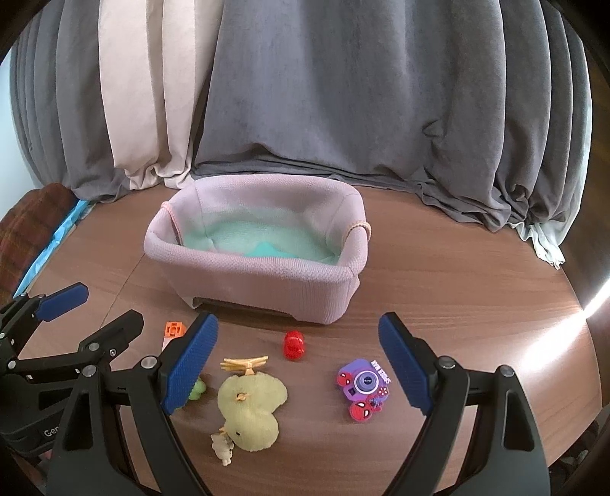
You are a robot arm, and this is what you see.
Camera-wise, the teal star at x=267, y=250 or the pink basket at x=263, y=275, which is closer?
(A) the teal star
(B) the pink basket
(B)
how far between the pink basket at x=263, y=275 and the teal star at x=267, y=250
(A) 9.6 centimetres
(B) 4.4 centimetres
(A)
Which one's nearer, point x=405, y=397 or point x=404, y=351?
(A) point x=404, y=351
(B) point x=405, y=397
(A)
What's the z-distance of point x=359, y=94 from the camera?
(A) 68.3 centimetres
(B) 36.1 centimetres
(B)
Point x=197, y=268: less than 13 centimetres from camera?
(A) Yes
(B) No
(B)
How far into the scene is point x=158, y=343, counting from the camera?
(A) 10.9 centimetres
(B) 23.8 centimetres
(B)
